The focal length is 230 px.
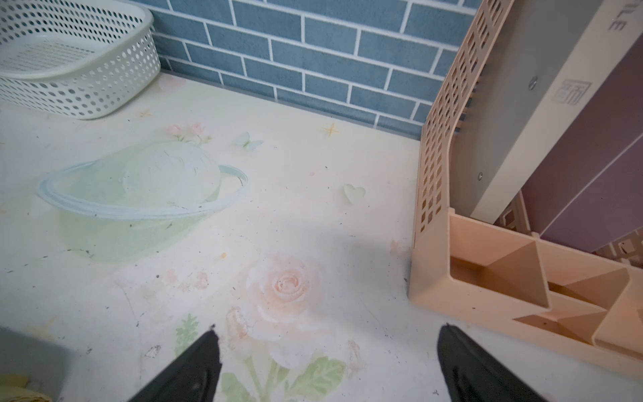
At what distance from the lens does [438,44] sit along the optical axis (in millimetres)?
339

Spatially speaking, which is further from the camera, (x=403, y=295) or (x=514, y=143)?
(x=403, y=295)

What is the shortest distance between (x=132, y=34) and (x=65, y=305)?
397mm

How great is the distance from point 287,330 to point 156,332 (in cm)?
13.8

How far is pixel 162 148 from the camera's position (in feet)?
1.235

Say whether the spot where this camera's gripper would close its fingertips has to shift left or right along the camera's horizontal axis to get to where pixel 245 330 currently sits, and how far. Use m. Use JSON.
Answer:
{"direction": "left", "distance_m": 0.087}

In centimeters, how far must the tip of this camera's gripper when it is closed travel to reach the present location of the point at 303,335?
17.4

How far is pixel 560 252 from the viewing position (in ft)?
0.715

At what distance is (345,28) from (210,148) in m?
0.286

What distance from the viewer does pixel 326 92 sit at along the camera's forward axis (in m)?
0.447

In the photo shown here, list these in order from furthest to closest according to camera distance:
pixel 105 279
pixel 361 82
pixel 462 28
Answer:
pixel 361 82 > pixel 462 28 > pixel 105 279

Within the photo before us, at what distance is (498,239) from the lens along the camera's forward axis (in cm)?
22.9

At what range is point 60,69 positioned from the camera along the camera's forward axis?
0.315 m

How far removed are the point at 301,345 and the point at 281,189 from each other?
20.0 cm

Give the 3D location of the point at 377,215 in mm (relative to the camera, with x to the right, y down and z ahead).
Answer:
(79, 12, 337)

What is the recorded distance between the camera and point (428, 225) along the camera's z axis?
0.276 metres

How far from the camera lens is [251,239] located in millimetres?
302

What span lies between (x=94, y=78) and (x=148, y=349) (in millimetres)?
384

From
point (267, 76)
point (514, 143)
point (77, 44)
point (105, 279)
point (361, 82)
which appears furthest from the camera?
point (77, 44)

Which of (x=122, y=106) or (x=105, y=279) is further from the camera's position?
(x=122, y=106)

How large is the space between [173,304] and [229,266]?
6.7cm

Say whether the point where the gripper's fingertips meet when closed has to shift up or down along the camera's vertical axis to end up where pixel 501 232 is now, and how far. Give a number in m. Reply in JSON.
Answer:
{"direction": "up", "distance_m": 0.028}

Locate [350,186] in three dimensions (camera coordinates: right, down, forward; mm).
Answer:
(43, -31, 362)

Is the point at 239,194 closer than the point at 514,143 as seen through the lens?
No

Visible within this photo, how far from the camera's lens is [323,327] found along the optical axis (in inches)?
9.98

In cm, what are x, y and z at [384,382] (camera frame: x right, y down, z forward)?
(6.2, 16.8, 23.1)

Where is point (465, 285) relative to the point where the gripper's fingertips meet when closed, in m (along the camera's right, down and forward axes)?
(0.118, 0.011, 0.095)
